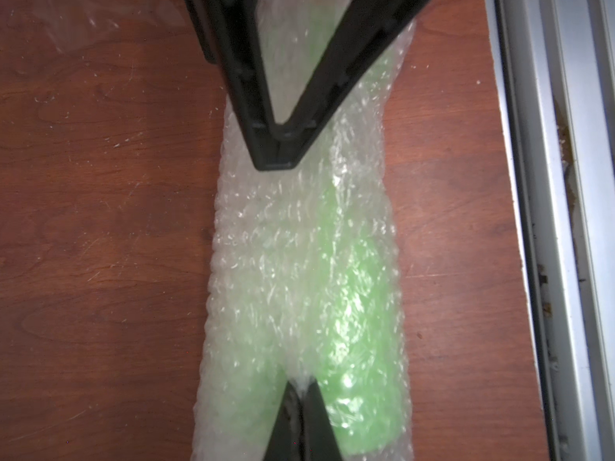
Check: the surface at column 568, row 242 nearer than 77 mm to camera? No.
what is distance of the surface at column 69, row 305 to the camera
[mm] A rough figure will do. 181 mm.
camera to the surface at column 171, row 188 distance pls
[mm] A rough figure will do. 182 mm.
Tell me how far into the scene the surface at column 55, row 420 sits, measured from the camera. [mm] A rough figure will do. 175 mm.
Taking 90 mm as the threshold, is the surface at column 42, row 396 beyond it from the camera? Yes.
